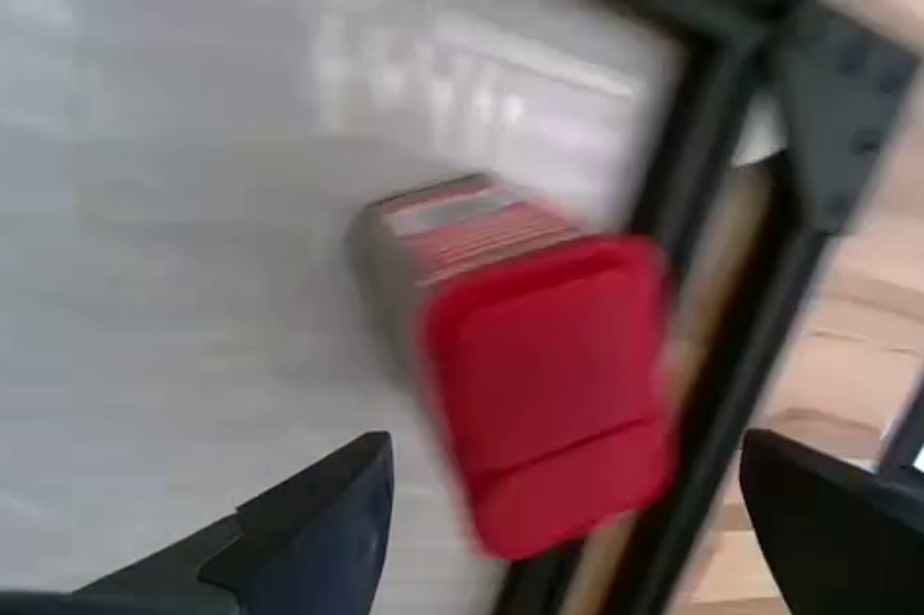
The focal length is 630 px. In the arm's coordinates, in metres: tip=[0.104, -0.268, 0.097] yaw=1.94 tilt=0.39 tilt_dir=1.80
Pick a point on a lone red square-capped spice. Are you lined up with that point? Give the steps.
Lone red square-capped spice: pixel (536, 388)
Where the gripper would land: (539, 421)
Error right in the picture ≈ -0.001 m
Error up in the picture ≈ 0.007 m
Picture right, in the arm's axes = (cos(yaw), sin(yaw)) = (cos(1.94), sin(1.94)) = (-0.361, 0.933)
Picture up, in the arm's axes = (-sin(yaw), cos(yaw)) = (-0.933, -0.361)
Move = error right · picture right + error up · picture up = -0.001 · (-0.361, 0.933) + 0.007 · (-0.933, -0.361) = (-0.006, -0.003) m
New position = tip + move = (0.104, -0.268) + (-0.006, -0.003) = (0.098, -0.271) m
Length of the move = √((-0.006)² + (-0.003)²) = 0.007 m
Lined up (within 0.02 m)? 0.007 < 0.02, so yes
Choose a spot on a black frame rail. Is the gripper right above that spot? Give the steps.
Black frame rail: pixel (701, 388)
Where the gripper would land: (539, 421)
Error right in the picture ≈ 0.111 m
Error up in the picture ≈ -0.054 m (measured parallel to the ground, though from here the point appears above the landing spot)
Picture right, in the arm's axes = (cos(yaw), sin(yaw)) = (cos(1.94), sin(1.94)) = (-0.361, 0.933)
Picture up, in the arm's axes = (-sin(yaw), cos(yaw)) = (-0.933, -0.361)
Move = error right · picture right + error up · picture up = 0.111 · (-0.361, 0.933) + (-0.054) · (-0.933, -0.361) = (0.010, 0.123) m
New position = tip + move = (0.104, -0.268) + (0.010, 0.123) = (0.114, -0.145) m
Length of the move = √(0.010² + 0.123²) = 0.123 m
Lined up (within 0.02 m)? 0.123 ≥ 0.02, so no
